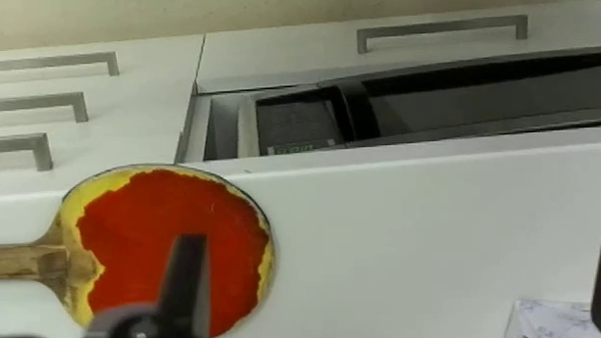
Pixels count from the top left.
> Measure how much further back point [528, 70] is relative to point [343, 253]. (Unit: millimeters)
The depth gap between point [343, 253] and the farther point [528, 70] is 357 mm.
> the camera and point [526, 159] more than 200 mm apart? True or false?
True.
> Determine whether point [294, 217] is positioned farther from the camera than point [416, 39]. True or false?
False.
> How far is point [526, 159] from point [416, 39] in millimeters?
A string stretched from point [526, 159] to point [416, 39] would measure 541 mm.
> distance camera point [549, 119]
(Unit: millimeters)
Point [549, 119] sits 653 mm from the camera.
